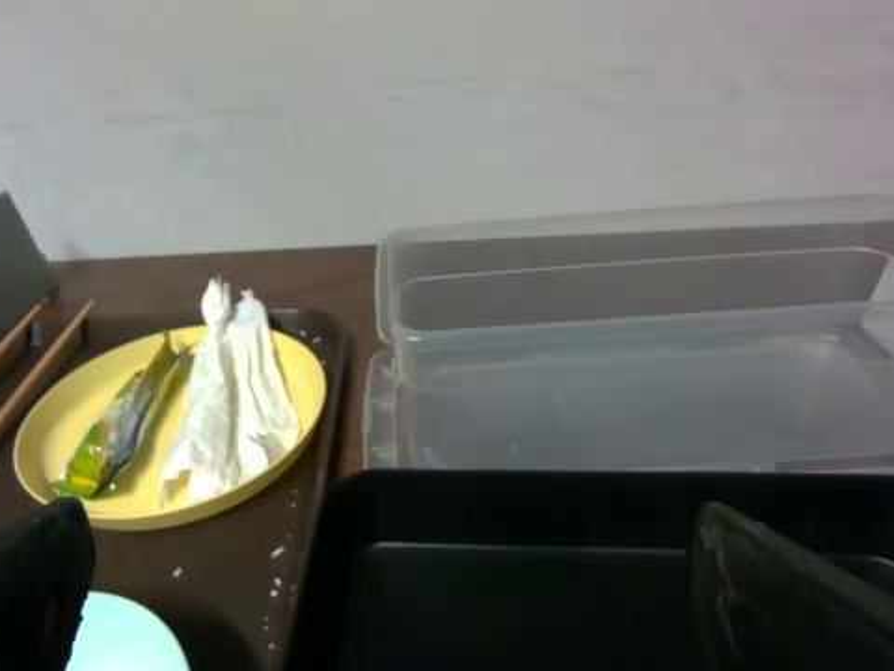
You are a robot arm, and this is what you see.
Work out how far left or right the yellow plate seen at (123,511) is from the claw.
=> Left by 14 centimeters
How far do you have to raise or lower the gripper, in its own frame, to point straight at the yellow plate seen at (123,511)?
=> Down by 15 centimeters
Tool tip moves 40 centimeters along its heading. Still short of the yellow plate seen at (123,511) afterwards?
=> Nope
